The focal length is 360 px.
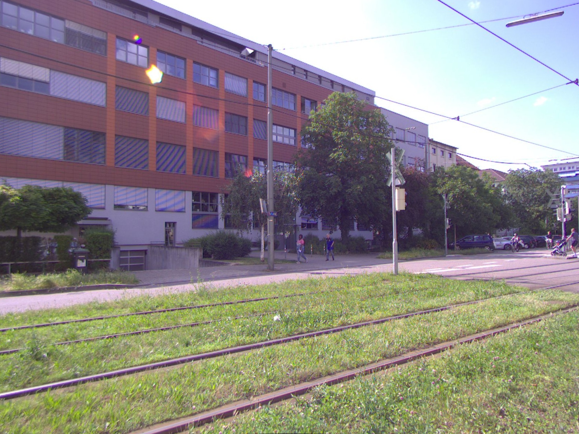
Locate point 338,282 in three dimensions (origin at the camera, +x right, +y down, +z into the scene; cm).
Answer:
(139, 182, 1025)

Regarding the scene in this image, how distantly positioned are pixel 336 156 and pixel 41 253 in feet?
65.4

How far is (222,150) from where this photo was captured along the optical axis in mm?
37479

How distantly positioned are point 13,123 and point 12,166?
314cm

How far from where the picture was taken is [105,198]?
30.2 m

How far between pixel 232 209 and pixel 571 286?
14867 mm

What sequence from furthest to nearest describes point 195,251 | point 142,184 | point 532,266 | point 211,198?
point 211,198, point 142,184, point 195,251, point 532,266

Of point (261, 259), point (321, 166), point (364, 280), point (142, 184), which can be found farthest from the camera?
point (321, 166)

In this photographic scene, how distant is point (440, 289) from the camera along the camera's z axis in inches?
341

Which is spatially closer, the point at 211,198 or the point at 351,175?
the point at 351,175

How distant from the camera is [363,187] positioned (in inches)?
1136

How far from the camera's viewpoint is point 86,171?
2921 cm

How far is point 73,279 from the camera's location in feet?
39.3

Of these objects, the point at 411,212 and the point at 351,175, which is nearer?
the point at 351,175

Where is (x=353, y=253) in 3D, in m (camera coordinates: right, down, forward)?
(4.95, 2.72, 27.68)

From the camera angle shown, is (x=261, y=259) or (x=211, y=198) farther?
(x=211, y=198)

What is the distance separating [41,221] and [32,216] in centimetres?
125

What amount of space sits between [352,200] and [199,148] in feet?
55.4

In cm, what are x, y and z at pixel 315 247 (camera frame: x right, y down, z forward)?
(221, 249, 3043)

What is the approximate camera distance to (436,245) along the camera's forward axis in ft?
110

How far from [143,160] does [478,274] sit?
29.1 metres

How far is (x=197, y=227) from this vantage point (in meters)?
35.5

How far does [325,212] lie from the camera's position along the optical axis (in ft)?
94.4
